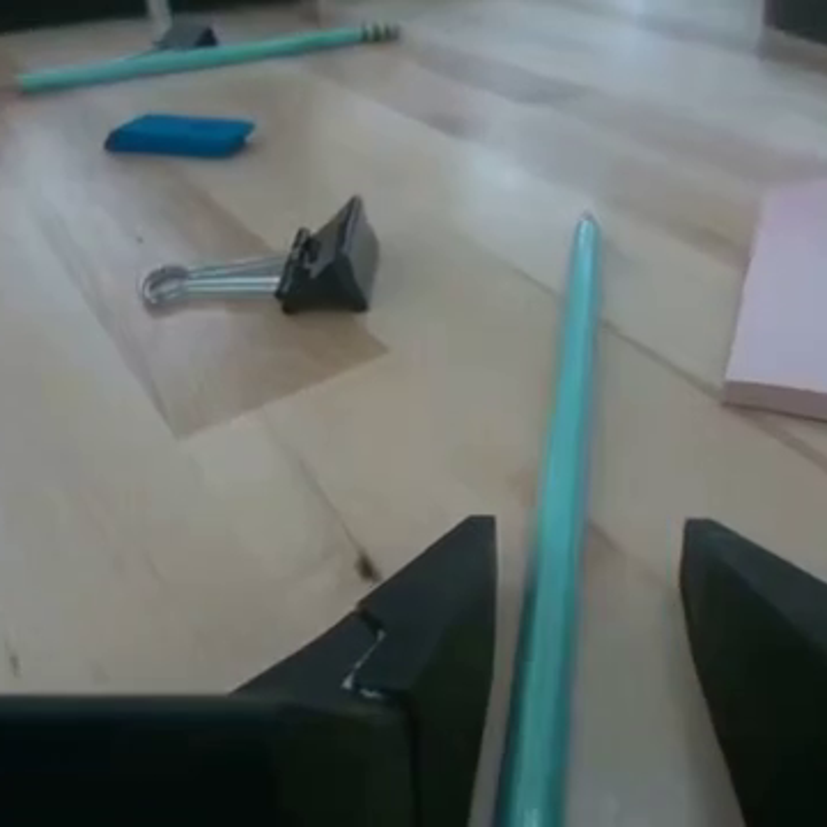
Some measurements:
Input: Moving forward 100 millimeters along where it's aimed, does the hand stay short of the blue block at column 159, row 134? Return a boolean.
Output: true
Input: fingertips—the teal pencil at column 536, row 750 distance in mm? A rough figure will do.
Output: 29
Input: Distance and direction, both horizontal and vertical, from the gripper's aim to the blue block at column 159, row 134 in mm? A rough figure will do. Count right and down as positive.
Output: [-138, -58]
